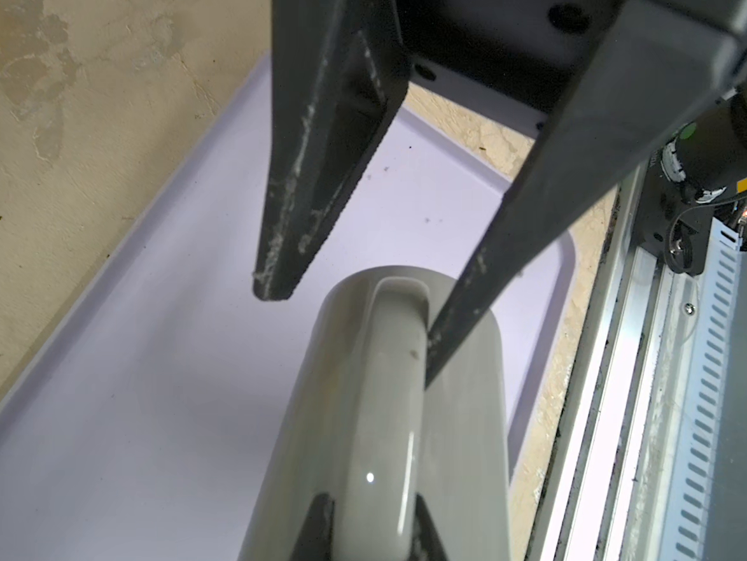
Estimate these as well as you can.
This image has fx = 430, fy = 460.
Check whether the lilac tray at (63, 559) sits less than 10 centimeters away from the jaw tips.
Nope

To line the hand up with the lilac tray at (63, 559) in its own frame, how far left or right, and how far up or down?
Left 15.1 centimeters; down 11.8 centimeters

